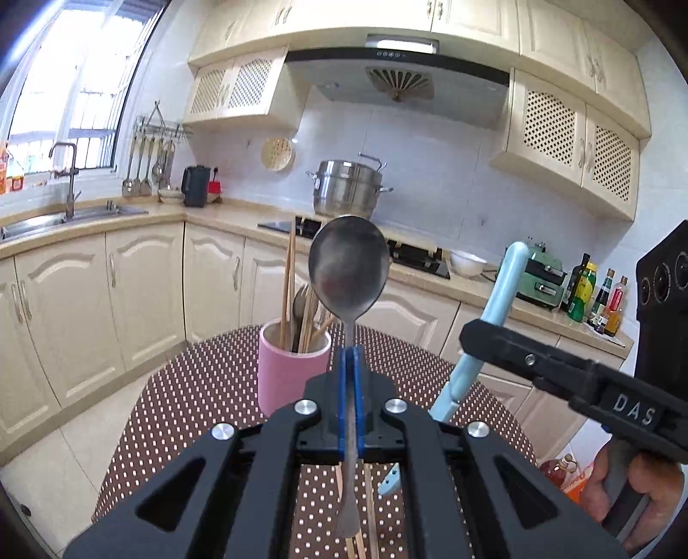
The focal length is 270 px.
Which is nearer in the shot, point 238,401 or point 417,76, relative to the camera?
point 238,401

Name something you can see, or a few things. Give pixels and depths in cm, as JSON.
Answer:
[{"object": "pink utensil cup", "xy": [293, 370], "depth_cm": 25.9}, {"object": "metal spoon", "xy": [349, 262], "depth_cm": 11.5}]

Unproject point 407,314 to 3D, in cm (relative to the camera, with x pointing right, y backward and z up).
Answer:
(19.9, -82.7, -8.7)

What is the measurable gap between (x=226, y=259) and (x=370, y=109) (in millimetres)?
1060

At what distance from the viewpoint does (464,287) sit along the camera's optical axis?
30.73 inches

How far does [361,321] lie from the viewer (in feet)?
2.905

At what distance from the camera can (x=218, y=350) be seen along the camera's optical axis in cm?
39.0

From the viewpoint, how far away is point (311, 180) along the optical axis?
139.7cm

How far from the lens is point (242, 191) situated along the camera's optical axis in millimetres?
1562

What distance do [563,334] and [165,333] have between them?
171.9cm

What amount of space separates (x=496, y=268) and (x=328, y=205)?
85.1cm

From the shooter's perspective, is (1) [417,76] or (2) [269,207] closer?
(1) [417,76]

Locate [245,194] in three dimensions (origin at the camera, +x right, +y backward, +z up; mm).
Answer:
(-648, -1560, 601)

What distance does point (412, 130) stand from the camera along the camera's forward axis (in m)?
1.150

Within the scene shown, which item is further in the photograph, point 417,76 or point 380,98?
point 380,98

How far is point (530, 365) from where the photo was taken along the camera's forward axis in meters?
0.085

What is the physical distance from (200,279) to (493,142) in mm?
1568

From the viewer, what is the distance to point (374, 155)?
49.26 inches
